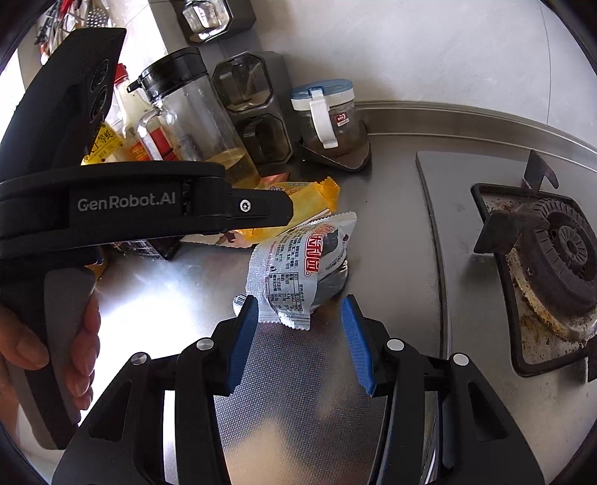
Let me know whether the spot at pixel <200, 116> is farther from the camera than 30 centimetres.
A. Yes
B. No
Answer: B. No
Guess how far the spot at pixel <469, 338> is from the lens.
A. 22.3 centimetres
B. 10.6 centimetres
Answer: B. 10.6 centimetres
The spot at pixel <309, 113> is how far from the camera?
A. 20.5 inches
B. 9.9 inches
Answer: B. 9.9 inches
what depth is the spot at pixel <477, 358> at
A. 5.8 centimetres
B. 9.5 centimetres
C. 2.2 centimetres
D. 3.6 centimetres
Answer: B. 9.5 centimetres
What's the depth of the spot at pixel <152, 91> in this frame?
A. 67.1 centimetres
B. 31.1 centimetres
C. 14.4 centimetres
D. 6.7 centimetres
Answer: C. 14.4 centimetres
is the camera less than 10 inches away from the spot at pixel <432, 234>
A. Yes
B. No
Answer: A. Yes
